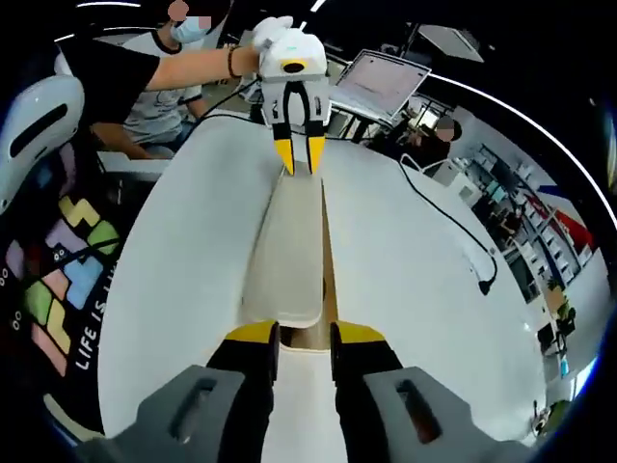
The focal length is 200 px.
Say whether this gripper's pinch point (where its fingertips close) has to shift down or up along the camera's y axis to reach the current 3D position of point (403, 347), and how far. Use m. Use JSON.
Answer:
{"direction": "down", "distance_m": 0.065}

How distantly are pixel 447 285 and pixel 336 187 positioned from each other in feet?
0.834

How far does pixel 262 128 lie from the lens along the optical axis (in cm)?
41.6

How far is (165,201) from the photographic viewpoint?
18.7 cm

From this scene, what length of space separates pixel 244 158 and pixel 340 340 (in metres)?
0.295

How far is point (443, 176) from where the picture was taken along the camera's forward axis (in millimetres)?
2629

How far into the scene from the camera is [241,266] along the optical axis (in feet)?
0.571

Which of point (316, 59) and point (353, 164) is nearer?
point (316, 59)

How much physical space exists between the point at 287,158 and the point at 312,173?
0.120 ft

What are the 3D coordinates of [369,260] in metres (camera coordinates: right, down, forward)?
(0.078, 0.036, 0.240)

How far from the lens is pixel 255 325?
96 millimetres

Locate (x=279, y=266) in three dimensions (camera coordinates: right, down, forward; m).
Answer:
(-0.021, 0.028, 0.157)

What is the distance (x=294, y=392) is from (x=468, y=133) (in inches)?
229.31

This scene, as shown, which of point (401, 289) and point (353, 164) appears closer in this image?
point (401, 289)

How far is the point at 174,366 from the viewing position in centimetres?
9.5

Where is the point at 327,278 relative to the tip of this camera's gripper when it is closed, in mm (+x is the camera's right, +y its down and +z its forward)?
(9, -10, 66)

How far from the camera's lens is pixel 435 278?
0.267 m

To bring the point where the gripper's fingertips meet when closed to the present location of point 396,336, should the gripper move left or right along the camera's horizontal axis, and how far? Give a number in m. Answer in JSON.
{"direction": "right", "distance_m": 0.083}

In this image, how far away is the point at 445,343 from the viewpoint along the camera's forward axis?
18.5 centimetres

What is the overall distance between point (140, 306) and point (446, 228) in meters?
0.589

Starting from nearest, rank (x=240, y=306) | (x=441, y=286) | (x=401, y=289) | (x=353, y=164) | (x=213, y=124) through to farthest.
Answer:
(x=240, y=306) < (x=401, y=289) < (x=441, y=286) < (x=213, y=124) < (x=353, y=164)

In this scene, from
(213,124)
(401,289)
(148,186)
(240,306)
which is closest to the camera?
(240,306)

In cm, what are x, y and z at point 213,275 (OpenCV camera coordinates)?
(-7.9, 3.8, 15.8)

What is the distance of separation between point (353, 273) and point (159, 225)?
0.212 m

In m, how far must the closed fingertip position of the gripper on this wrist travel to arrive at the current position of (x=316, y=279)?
0.033

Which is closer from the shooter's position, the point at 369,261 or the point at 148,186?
the point at 369,261

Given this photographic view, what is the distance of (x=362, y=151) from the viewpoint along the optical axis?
557 mm
